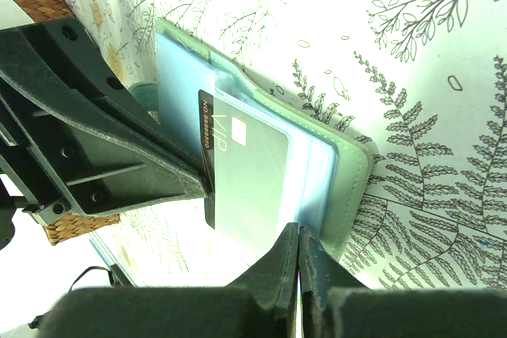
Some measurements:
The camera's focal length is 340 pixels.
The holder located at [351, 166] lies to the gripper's right.
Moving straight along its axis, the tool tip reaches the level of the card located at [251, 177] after 2.2 cm.
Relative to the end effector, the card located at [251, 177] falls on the left.
